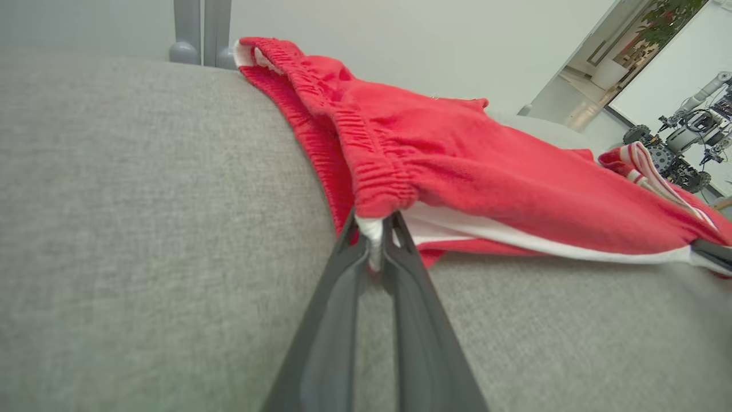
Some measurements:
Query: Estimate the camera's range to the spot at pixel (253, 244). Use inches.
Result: Approximately 3.8 inches.
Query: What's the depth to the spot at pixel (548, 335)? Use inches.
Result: Approximately 4.7 inches.
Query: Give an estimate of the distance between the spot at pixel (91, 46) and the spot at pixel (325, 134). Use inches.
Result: Approximately 18.1 inches.
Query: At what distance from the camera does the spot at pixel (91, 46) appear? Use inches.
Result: Approximately 14.5 inches.
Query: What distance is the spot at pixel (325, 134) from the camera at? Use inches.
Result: Approximately 5.8 inches.
